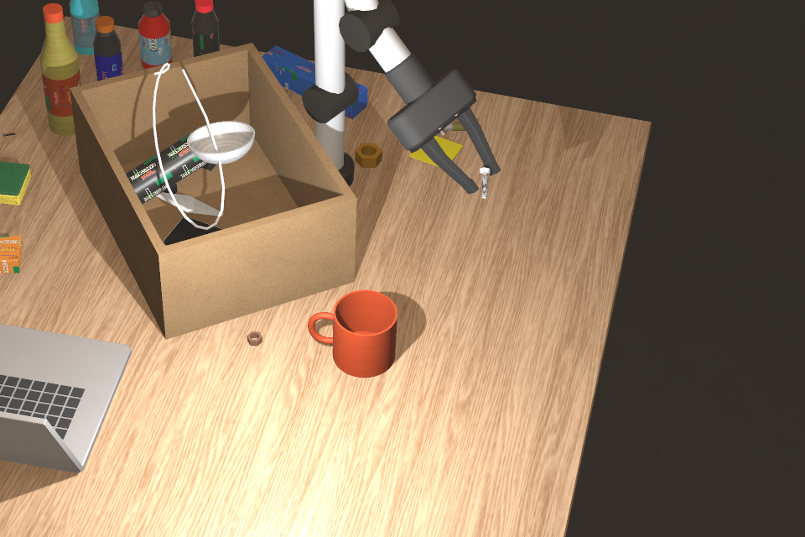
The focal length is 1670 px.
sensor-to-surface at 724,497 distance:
3.11 m
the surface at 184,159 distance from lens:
2.53 m
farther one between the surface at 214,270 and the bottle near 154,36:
the bottle near 154,36
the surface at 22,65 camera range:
3.95 m
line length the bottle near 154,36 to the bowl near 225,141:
0.36 m
